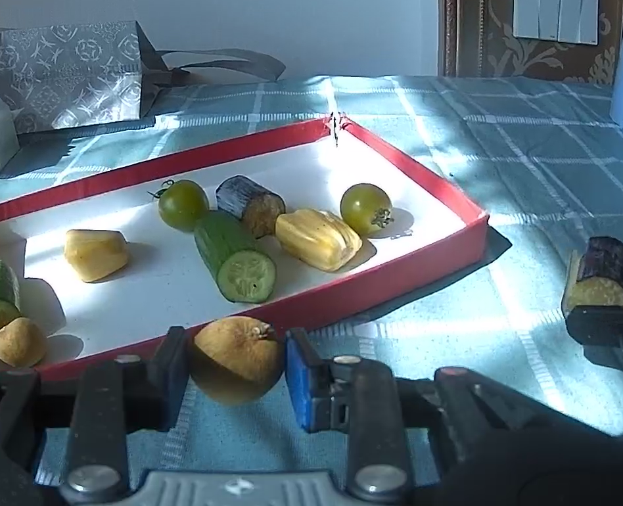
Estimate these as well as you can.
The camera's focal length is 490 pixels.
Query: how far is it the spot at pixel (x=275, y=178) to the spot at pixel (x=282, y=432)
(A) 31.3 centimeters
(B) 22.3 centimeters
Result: (B) 22.3 centimeters
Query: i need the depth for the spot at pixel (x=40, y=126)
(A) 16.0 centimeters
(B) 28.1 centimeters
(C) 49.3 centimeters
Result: (C) 49.3 centimeters
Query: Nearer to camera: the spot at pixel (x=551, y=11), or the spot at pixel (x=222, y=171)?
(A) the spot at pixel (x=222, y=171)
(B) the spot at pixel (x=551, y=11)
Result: (A) the spot at pixel (x=222, y=171)
